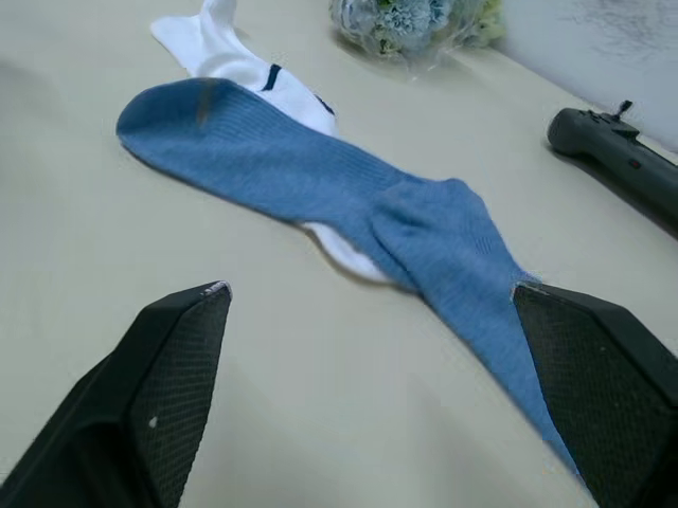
- Which is the more faraway one, the spot at pixel (101,276) or the spot at pixel (555,294)?
- the spot at pixel (101,276)
- what depth is the spot at pixel (620,25) at
- ~61.1 centimetres
- What's the distance from my viewpoint to the spot at pixel (556,330)?
- ~8.4 centimetres
- Give me the range from the camera to the spot at pixel (604,180).
- ~37.3 centimetres
